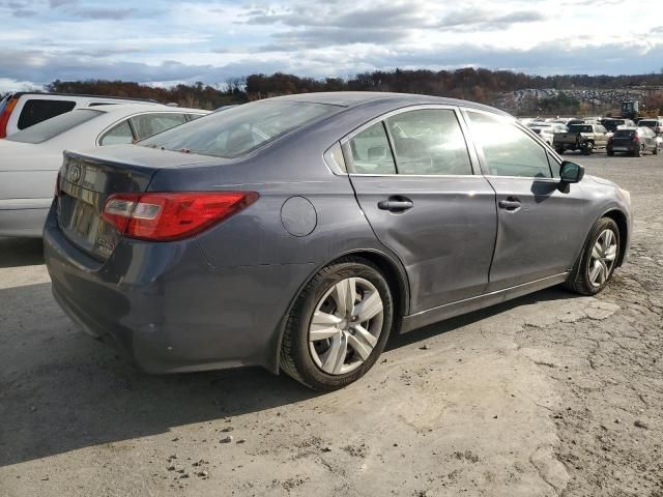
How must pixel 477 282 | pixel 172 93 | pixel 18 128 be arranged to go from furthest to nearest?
pixel 172 93 → pixel 18 128 → pixel 477 282

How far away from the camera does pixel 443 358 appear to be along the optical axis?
3855 mm

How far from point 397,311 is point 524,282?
1.24 meters

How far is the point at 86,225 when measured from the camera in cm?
316

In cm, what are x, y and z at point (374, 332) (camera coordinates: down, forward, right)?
(46, 347, 24)

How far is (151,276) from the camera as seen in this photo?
271 centimetres

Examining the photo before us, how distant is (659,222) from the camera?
9.03 m

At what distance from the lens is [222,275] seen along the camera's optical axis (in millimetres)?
2820

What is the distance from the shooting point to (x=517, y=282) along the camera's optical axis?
4.33m

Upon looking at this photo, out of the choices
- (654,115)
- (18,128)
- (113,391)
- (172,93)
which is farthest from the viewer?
(654,115)

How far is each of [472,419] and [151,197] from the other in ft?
6.13

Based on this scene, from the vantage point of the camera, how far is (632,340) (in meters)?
4.23

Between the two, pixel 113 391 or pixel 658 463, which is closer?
pixel 658 463

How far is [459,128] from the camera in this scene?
4.02m

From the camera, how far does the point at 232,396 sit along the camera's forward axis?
3348 millimetres

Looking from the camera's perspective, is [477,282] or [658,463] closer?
[658,463]

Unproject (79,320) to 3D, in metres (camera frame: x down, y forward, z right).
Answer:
(0.36, 3.15, -1.26)

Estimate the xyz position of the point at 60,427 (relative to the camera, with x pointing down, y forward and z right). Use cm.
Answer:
(85, 298, -128)

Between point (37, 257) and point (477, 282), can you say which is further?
point (37, 257)

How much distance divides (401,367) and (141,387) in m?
1.48

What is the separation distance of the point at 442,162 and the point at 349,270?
41.2 inches

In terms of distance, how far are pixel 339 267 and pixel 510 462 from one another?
1.20 m

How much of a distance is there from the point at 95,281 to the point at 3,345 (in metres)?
1.44
